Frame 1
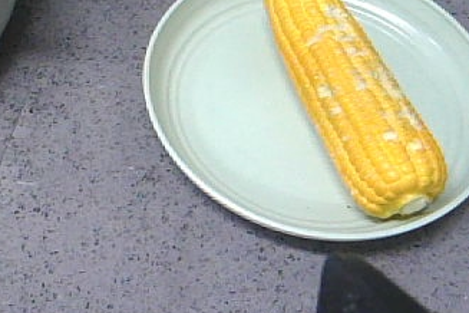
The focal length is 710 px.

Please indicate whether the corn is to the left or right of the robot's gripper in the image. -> right
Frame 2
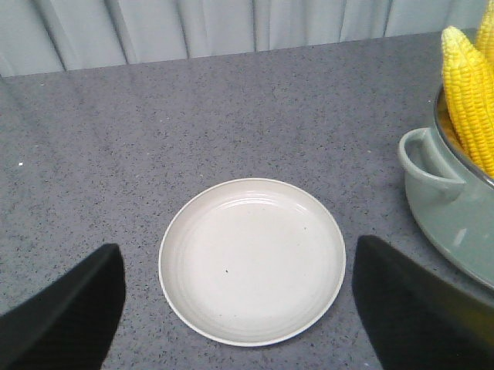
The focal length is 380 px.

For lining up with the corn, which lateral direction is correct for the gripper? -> right
